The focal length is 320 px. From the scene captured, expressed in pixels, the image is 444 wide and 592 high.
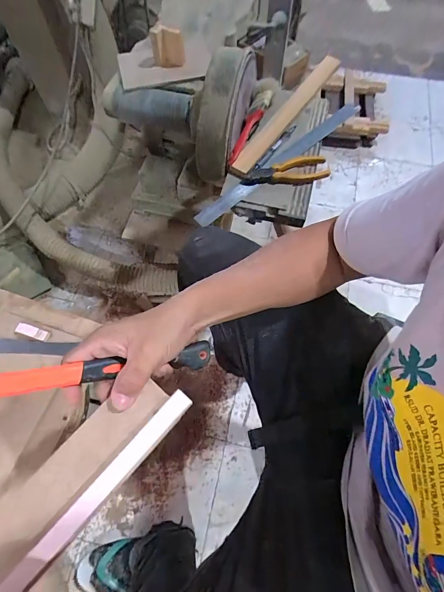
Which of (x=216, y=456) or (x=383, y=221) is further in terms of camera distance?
(x=216, y=456)

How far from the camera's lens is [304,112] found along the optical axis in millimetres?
651

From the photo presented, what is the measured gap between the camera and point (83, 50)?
4.525 feet

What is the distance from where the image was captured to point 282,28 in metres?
0.960

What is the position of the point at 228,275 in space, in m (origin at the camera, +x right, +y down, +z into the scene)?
(0.008, -0.025, 0.385)

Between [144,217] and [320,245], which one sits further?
[144,217]

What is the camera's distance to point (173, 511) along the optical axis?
0.826 m

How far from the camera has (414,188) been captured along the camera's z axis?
0.308 meters

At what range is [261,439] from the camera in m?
0.426

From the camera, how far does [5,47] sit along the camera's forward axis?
5.598ft

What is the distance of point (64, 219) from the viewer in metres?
1.256

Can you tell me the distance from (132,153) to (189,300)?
128.0 cm

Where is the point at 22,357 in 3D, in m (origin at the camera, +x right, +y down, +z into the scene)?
(-0.348, 0.107, 0.563)

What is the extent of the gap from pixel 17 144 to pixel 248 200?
137.9 cm

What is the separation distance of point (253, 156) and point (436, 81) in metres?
1.485

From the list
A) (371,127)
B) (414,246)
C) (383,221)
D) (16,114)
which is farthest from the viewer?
(16,114)

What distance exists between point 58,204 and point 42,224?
0.733 feet

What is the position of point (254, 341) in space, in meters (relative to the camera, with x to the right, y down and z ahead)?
(0.046, 0.064, 0.459)

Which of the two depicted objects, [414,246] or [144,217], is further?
[144,217]

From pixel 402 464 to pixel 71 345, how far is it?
0.514 m

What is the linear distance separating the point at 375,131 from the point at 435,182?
120.0 centimetres

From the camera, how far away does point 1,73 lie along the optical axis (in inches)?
72.75

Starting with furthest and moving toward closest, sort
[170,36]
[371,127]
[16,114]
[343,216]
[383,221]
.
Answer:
1. [16,114]
2. [371,127]
3. [170,36]
4. [343,216]
5. [383,221]
